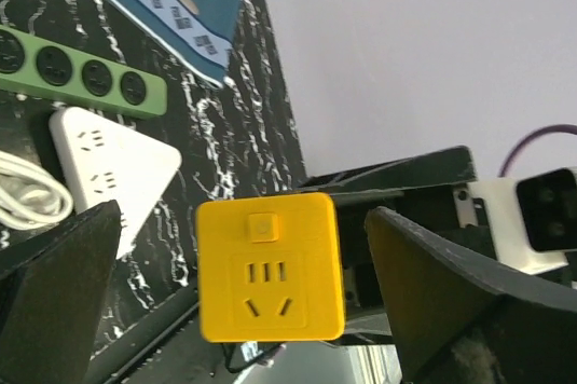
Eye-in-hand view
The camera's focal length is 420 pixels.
From where this photo was taken, how far away is the yellow cube socket seen at (269, 250) (inches)?
=> The depth is 6.9 inches.
